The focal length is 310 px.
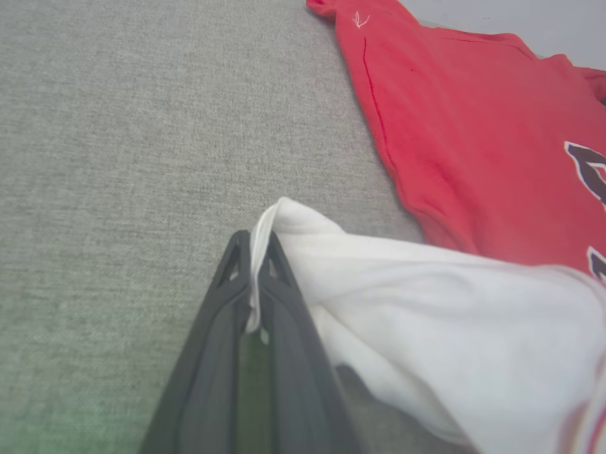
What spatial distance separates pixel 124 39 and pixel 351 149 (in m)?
0.13

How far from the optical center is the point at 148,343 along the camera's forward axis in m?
0.08

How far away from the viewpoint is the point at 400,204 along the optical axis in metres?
0.14

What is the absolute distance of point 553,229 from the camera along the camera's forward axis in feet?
0.50

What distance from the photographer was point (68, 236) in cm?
8.9

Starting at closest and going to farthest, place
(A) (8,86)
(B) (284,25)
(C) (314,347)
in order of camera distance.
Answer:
(C) (314,347) < (A) (8,86) < (B) (284,25)

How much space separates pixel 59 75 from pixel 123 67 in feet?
0.09

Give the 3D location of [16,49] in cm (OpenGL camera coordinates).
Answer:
(-13.5, 8.5, -12.3)

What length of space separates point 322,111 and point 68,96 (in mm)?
115

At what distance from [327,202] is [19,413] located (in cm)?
11.4

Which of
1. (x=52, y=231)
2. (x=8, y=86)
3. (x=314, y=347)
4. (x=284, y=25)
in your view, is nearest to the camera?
(x=314, y=347)

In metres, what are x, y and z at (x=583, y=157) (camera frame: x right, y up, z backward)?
(0.170, 0.042, -0.199)

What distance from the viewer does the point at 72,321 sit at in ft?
0.26

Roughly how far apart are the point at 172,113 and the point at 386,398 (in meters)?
0.13

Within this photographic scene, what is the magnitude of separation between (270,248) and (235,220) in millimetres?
23

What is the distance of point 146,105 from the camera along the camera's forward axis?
0.12 meters

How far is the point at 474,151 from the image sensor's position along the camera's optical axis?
16.6 cm

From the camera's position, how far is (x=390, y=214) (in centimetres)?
13.1

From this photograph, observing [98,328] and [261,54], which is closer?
[98,328]

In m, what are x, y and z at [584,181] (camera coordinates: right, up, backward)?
(0.158, 0.026, -0.185)

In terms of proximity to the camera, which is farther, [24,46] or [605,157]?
[605,157]

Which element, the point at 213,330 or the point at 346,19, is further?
the point at 346,19

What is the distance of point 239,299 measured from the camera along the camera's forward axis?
0.246 ft
